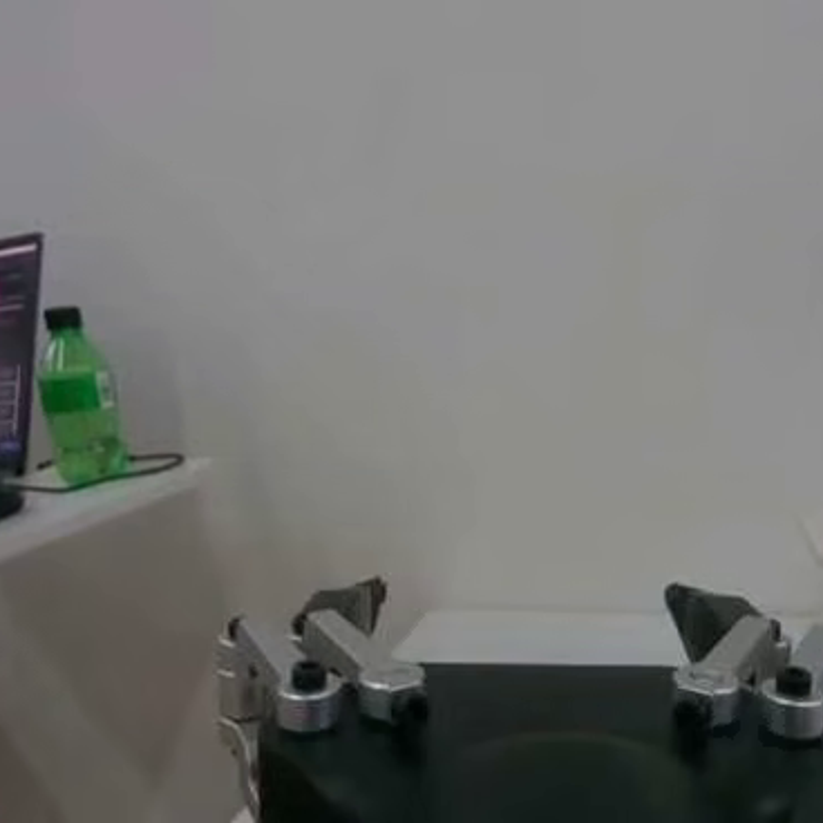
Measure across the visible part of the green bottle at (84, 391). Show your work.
Real span ~ 6.1 cm
Edge pixels: (42, 402), (109, 386)
Apparent span = sqrt((109 - 42)**2 + (402 - 386)**2) = 69 px
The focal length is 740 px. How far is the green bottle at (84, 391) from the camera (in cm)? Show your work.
Distance = focal length * real span / apparent span = 740 * 6.1 / 69 = 65.4 cm
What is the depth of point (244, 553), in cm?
92.1
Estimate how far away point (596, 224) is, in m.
0.711
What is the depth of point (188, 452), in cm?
91.2
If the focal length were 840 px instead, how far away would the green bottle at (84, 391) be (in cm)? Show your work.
Distance = focal length * real span / apparent span = 840 * 6.1 / 69 = 74.3 cm
